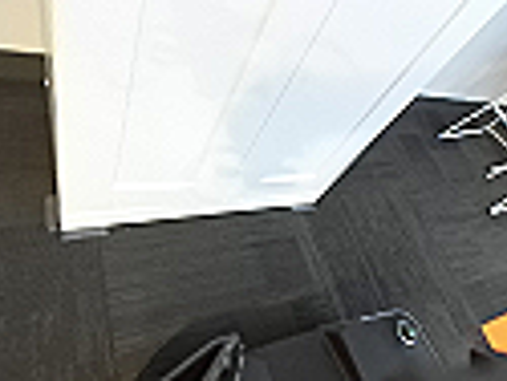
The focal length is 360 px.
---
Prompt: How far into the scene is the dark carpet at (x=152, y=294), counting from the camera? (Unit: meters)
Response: 0.949m.

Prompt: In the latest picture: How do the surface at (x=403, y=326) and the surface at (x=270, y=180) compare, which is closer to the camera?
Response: The surface at (x=403, y=326).

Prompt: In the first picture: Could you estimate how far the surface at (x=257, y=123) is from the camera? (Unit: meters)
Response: 0.826m.

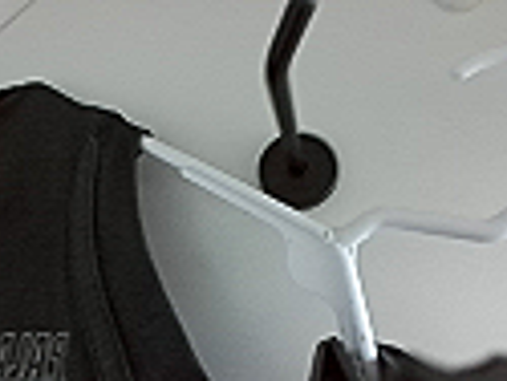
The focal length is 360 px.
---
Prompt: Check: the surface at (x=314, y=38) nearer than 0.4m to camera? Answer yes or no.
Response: Yes.

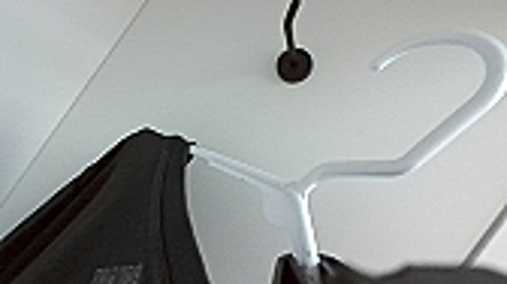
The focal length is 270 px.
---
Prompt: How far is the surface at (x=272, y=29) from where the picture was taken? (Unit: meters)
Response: 0.339m.

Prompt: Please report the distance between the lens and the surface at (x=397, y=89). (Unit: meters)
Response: 0.298m.

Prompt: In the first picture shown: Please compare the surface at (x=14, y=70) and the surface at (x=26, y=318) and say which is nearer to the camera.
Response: The surface at (x=26, y=318).

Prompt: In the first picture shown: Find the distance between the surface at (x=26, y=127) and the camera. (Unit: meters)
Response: 1.076m.

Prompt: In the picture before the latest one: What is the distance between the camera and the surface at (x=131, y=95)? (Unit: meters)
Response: 0.229m.

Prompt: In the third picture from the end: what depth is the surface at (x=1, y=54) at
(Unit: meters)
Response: 1.089m.

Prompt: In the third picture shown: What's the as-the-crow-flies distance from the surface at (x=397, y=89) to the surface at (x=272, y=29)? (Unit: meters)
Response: 0.163m.

